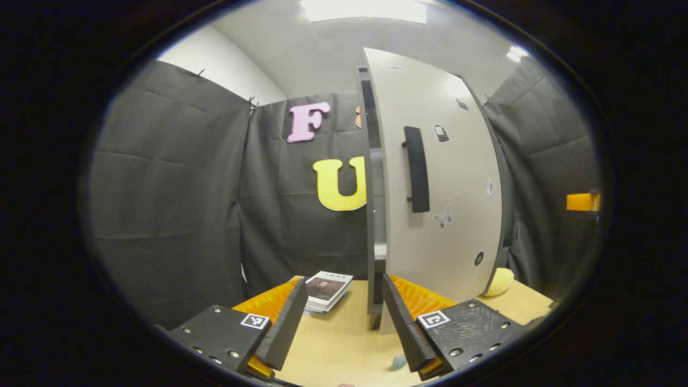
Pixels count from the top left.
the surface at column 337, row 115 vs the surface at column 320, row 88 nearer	surface at column 337, row 115
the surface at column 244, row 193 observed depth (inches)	38.0
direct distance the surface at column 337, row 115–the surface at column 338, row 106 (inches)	3.8
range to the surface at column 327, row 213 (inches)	37.5
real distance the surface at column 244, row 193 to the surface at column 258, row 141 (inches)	16.4
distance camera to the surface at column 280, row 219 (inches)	38.2
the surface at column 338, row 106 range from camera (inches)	41.0
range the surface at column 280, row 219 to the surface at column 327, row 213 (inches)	11.3
